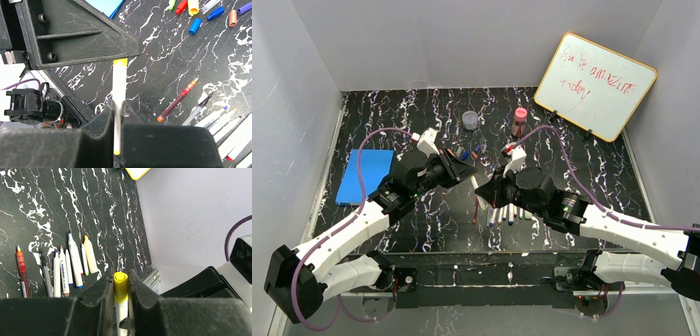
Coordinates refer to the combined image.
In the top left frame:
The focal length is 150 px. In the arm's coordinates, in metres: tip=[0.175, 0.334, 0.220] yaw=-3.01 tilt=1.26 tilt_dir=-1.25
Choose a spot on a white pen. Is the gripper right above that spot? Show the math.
White pen: at (119, 87)
Spot straight below the gripper: (170, 121)
Offset right in the image ≈ 0.010 m (measured parallel to the ground, though from here the point appears left of the landing spot)
Offset up in the image ≈ 0.011 m
Image right, in the arm's axes = (cos(yaw), sin(yaw)) = (cos(-3.01), sin(-3.01)) = (-0.991, -0.131)
Image up, in the arm's axes = (-sin(yaw), cos(yaw)) = (0.131, -0.991)
Move = offset right · image right + offset up · image up = 0.010 · (-0.991, -0.131) + 0.011 · (0.131, -0.991) = (-0.008, -0.012) m
Target = tip + move = (0.175, 0.334) + (-0.008, -0.012) = (0.167, 0.322) m
Length of the move = √((-0.008)² + (-0.012)²) = 0.014 m
Lined up (within 0.02 m)? 0.014 < 0.02, so yes
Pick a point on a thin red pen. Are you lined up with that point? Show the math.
Thin red pen: at (177, 100)
Spot straight below the gripper: (170, 121)
Offset right in the image ≈ 0.021 m
Offset up in the image ≈ 0.042 m
Image right, in the arm's axes = (cos(yaw), sin(yaw)) = (cos(-3.01), sin(-3.01)) = (-0.991, -0.131)
Image up, in the arm's axes = (-sin(yaw), cos(yaw)) = (0.131, -0.991)
Move = offset right · image right + offset up · image up = 0.021 · (-0.991, -0.131) + 0.042 · (0.131, -0.991) = (-0.015, -0.044) m
Target = tip + move = (0.175, 0.334) + (-0.015, -0.044) = (0.160, 0.290) m
Length of the move = √((-0.015)² + (-0.044)²) = 0.046 m
Lined up (within 0.02 m)? 0.046 ≥ 0.02, so no
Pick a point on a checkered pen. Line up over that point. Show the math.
Checkered pen: at (198, 108)
Spot straight below the gripper: (170, 121)
Offset right in the image ≈ 0.057 m
Offset up in the image ≈ 0.020 m
Image right, in the arm's axes = (cos(yaw), sin(yaw)) = (cos(-3.01), sin(-3.01)) = (-0.991, -0.131)
Image up, in the arm's axes = (-sin(yaw), cos(yaw)) = (0.131, -0.991)
Move = offset right · image right + offset up · image up = 0.057 · (-0.991, -0.131) + 0.020 · (0.131, -0.991) = (-0.054, -0.027) m
Target = tip + move = (0.175, 0.334) + (-0.054, -0.027) = (0.121, 0.307) m
Length of the move = √((-0.054)² + (-0.027)²) = 0.060 m
Lined up before moving (within 0.02 m)? 0.060 ≥ 0.02, so no
